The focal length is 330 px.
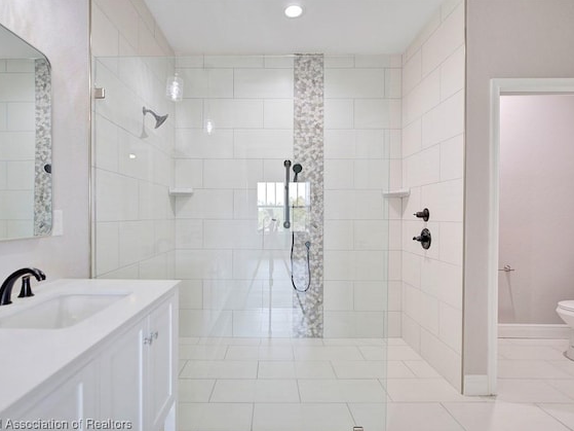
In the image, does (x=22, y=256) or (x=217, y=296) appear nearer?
(x=22, y=256)

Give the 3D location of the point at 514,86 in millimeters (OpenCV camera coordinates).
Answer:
(1440, -812, 2185)

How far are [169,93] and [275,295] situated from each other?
146cm

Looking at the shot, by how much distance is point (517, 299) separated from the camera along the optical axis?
330 centimetres

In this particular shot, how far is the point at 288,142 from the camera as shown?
2072 mm

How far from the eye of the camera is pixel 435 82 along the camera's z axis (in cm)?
252

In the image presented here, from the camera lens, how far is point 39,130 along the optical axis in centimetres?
140

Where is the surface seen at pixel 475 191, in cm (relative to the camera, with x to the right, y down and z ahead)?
(119, -15, 216)

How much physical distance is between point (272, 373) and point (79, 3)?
236 centimetres

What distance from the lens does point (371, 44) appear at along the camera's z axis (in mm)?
2953

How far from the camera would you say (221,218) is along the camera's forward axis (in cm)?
206

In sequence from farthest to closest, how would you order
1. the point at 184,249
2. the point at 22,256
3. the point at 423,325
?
the point at 423,325
the point at 184,249
the point at 22,256

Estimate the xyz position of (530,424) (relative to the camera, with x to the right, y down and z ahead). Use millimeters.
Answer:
(1315, 1130, 1868)

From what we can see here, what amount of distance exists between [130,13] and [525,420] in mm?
3401

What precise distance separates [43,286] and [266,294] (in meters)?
1.21

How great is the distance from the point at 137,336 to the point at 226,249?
3.20 ft

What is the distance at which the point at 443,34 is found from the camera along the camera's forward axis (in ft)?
7.94

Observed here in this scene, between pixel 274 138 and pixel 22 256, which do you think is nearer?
pixel 22 256

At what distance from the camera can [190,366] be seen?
1.99m

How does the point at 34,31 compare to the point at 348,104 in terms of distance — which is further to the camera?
the point at 348,104

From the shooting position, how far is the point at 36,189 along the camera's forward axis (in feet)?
4.56

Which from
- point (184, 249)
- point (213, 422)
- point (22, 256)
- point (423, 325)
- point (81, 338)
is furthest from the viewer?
point (423, 325)

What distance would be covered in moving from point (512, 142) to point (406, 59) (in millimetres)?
1329
